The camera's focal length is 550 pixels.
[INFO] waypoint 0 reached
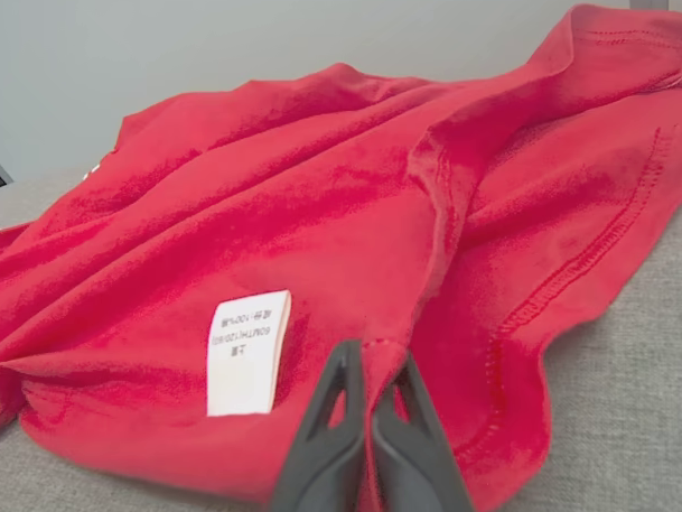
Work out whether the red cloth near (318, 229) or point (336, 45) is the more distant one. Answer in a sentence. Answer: That's point (336, 45).
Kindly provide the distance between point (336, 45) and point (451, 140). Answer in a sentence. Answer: The distance is about 469 mm.
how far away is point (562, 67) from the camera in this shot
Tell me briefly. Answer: Looks like 218 mm.
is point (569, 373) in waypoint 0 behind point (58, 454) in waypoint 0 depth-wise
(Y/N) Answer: N.
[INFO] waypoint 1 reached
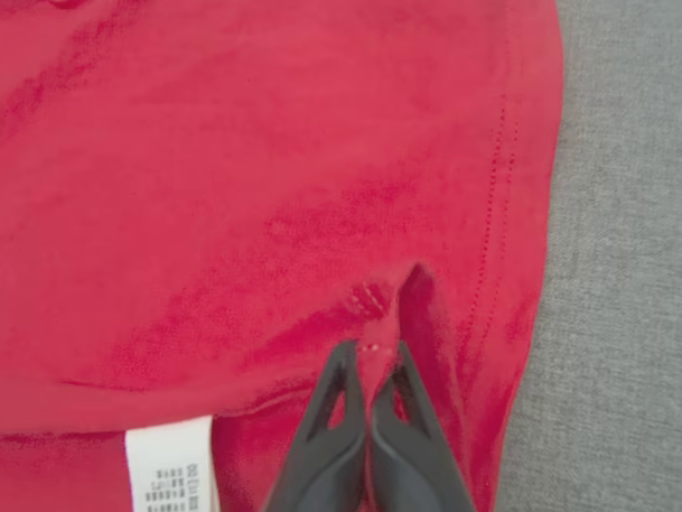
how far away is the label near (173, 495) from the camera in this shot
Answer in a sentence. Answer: It's roughly 116 mm from the lens.
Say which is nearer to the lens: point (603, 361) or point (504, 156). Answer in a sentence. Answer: That's point (603, 361).
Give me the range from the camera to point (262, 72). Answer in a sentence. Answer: It's roughly 202 mm from the lens.
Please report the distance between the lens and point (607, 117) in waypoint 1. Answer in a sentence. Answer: It's roughly 170 mm from the lens.
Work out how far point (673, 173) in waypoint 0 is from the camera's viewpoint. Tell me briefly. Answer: Roughly 172 mm from the viewpoint.
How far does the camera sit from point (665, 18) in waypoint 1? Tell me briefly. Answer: 186 mm from the camera.
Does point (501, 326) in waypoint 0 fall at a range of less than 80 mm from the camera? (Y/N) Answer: N.
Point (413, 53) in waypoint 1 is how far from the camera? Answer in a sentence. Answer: That's 190 mm.
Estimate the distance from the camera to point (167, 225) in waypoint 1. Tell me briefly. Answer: 184 mm, roughly.
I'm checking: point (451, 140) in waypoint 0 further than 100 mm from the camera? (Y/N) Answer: Y.
